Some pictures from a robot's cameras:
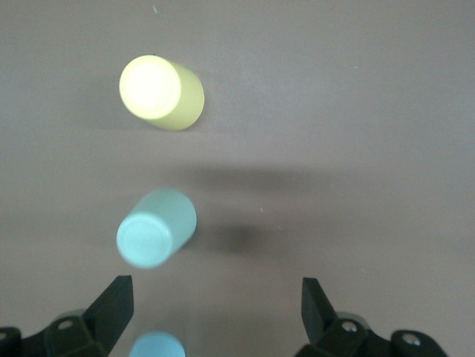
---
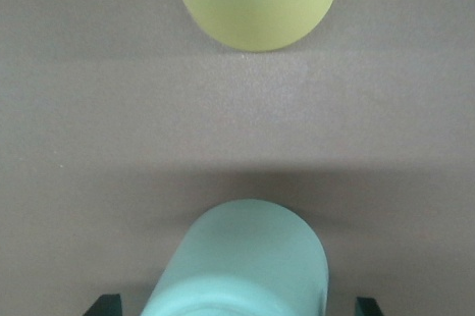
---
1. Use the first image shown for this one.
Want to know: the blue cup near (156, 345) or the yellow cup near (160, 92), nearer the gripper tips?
The yellow cup.
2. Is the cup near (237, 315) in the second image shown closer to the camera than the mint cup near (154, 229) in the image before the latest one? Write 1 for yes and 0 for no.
1
